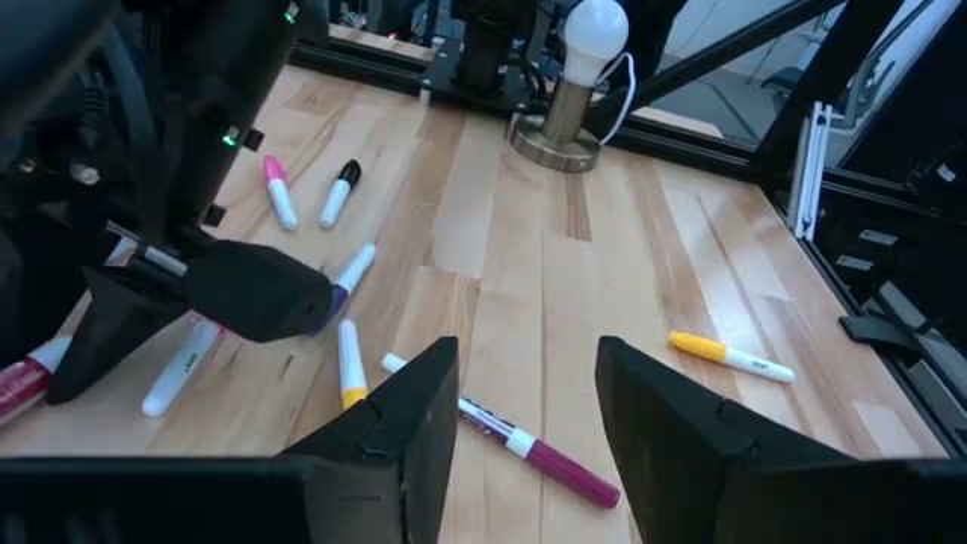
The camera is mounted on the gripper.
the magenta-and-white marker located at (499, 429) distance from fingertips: 5.7 in.
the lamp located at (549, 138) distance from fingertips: 17.3 in.
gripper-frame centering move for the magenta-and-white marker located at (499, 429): Left by 0.2 in, down by 3.9 in.
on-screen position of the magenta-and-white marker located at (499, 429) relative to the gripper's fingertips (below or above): Below.
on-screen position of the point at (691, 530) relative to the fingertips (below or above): Below.
